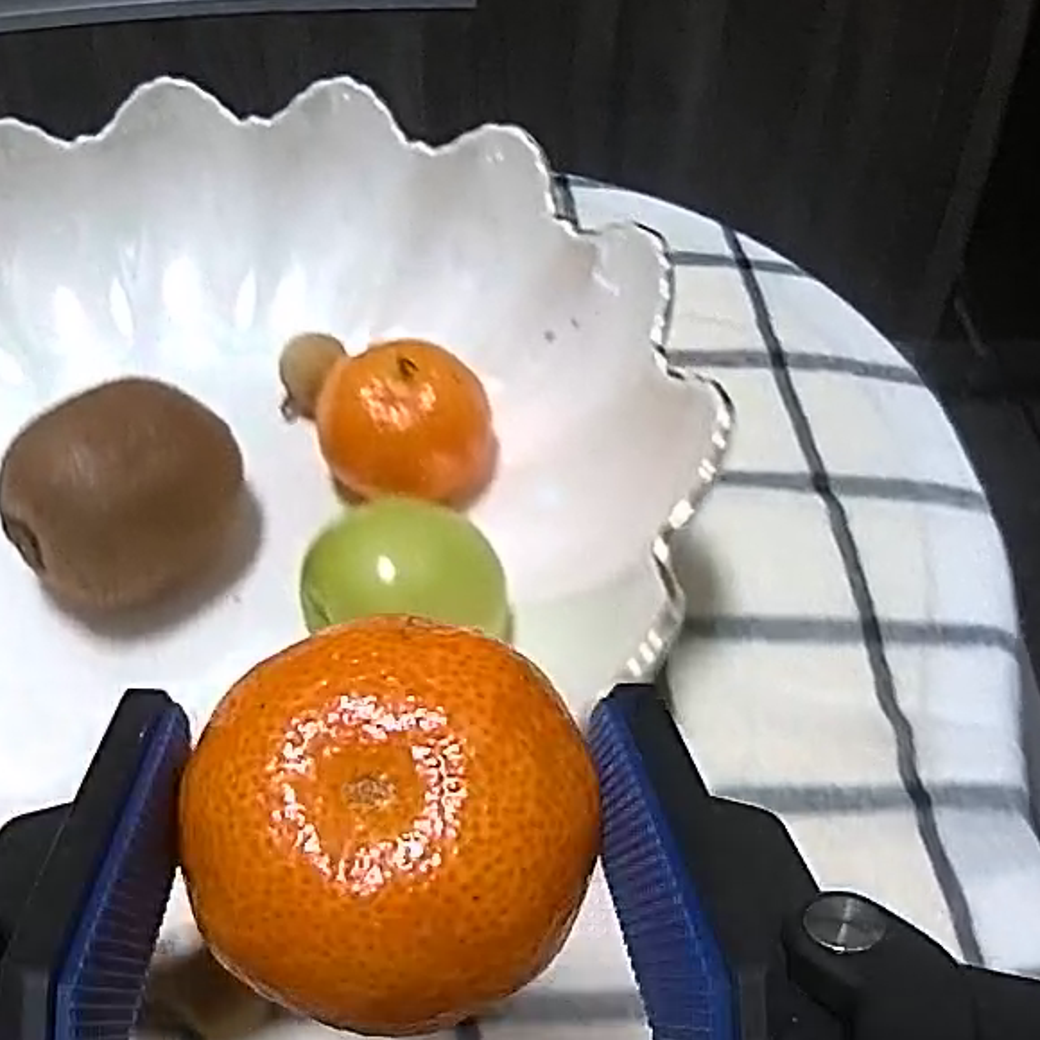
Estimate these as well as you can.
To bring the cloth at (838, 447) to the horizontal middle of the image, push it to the left.
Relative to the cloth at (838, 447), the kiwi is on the left in the image.
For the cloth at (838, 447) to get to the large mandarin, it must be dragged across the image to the left.
